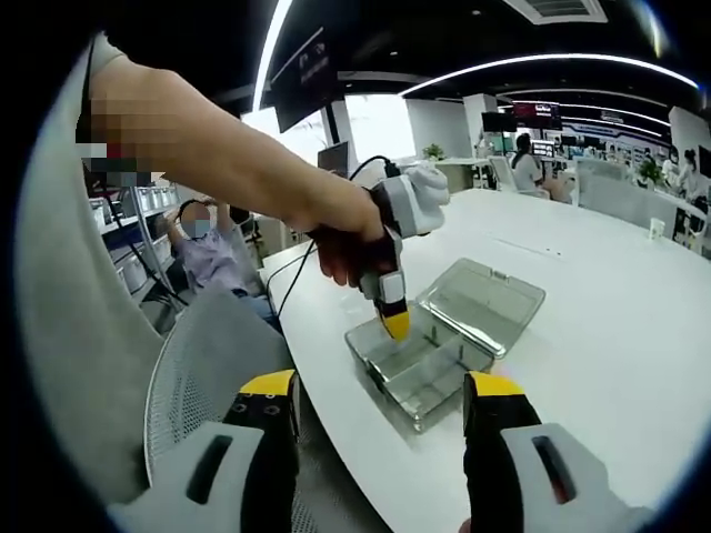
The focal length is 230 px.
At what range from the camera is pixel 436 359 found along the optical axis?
25.0 centimetres

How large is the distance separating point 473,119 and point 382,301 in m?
5.79

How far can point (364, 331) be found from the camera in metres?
0.32

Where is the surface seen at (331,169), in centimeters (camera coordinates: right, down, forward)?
(-19.6, -46.7, 100.4)

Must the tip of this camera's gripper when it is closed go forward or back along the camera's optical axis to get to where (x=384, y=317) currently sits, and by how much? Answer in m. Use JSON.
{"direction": "forward", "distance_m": 0.123}

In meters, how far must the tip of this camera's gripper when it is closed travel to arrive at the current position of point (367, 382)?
0.18

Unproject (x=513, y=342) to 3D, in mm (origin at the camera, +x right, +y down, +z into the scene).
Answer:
(163, 85, 230)

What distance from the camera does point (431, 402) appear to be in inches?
9.32

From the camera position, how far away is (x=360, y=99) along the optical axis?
3756 mm

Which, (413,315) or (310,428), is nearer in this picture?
(310,428)

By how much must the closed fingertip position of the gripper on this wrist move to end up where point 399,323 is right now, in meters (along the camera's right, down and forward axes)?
(0.017, 0.005, 0.131)

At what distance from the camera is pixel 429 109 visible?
4359mm

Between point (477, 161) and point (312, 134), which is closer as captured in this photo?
point (477, 161)

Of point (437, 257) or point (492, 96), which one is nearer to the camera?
point (437, 257)

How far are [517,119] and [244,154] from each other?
306.1 cm

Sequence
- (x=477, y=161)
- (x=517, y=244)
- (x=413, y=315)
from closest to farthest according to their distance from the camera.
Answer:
(x=413, y=315), (x=517, y=244), (x=477, y=161)

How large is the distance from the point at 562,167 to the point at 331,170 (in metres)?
3.17

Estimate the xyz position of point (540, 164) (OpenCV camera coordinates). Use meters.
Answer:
(1.742, -1.103, 1.815)

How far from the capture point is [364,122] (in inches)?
157.63

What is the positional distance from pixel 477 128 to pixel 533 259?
540.5 cm

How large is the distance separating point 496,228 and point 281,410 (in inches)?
29.69

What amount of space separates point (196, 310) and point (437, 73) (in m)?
5.23

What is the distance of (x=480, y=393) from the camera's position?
0.08 meters

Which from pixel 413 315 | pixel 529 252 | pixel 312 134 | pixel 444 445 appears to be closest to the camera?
pixel 444 445

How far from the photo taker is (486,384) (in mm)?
86

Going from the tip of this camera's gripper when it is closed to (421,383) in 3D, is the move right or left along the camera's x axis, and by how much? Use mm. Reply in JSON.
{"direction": "right", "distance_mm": 46}

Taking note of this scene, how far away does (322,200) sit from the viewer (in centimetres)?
19.3
